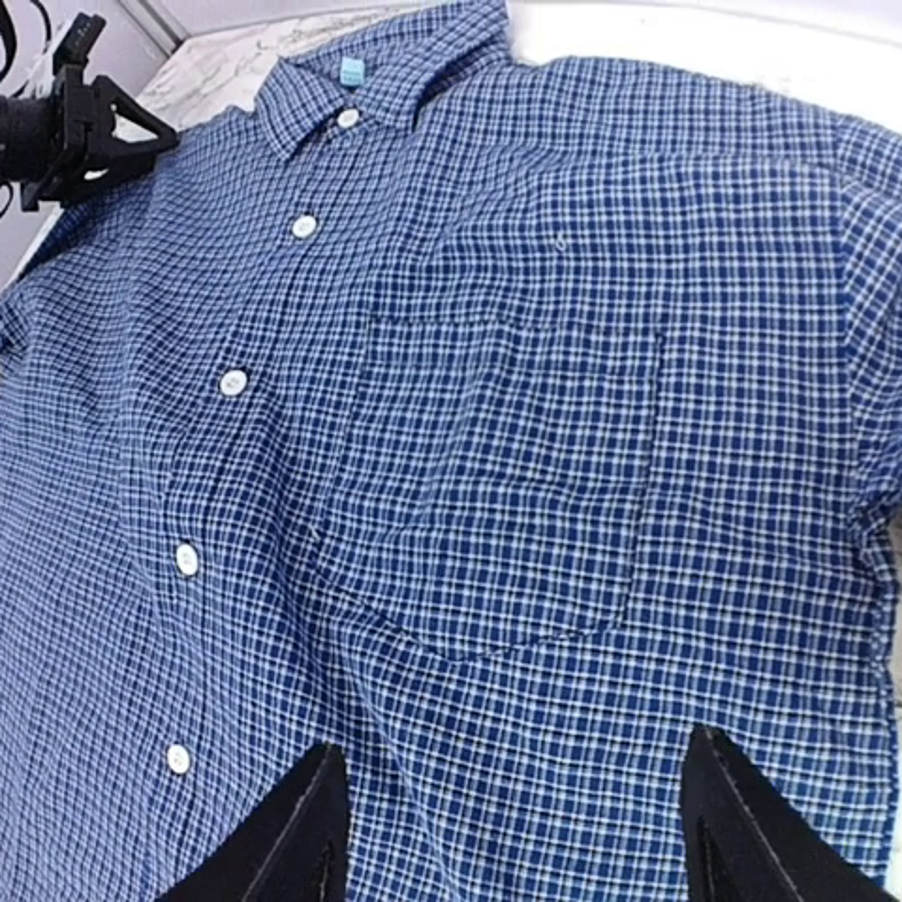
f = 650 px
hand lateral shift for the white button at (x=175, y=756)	left by 14.0cm
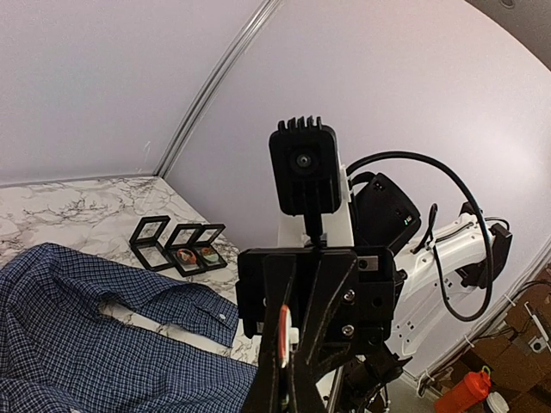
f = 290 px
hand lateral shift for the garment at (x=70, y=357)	left by 25.9cm
